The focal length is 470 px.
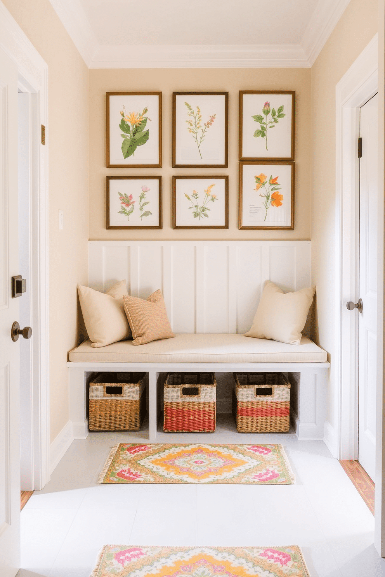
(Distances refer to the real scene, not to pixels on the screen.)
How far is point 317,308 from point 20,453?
2.08m

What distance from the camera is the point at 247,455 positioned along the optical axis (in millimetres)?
2742

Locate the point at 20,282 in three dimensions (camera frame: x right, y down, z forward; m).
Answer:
(-0.63, -0.02, 1.72)

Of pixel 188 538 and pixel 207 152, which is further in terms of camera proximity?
pixel 207 152

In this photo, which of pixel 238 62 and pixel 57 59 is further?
pixel 238 62

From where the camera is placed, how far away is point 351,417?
272 centimetres

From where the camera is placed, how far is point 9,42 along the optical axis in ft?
6.09

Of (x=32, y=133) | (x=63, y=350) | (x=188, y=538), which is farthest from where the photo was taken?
(x=63, y=350)

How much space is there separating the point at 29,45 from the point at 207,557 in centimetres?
229

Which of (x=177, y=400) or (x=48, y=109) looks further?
(x=177, y=400)

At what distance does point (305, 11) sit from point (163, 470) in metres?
2.82

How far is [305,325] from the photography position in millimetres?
3514

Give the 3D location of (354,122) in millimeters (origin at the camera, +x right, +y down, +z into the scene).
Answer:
(905, -931, 2637)

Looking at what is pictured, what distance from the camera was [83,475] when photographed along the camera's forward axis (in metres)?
2.51

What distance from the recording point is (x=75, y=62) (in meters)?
3.07

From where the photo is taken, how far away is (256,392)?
10.3 ft

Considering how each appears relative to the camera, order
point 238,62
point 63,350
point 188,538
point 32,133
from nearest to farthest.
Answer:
point 188,538
point 32,133
point 63,350
point 238,62

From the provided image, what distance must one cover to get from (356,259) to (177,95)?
1.80m

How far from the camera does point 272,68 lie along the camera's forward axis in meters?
3.45

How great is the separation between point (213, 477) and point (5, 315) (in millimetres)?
1436

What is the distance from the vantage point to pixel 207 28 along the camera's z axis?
308cm

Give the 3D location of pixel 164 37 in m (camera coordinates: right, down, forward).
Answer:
(-0.19, -1.71, 3.21)

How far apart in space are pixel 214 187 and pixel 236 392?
1.50m
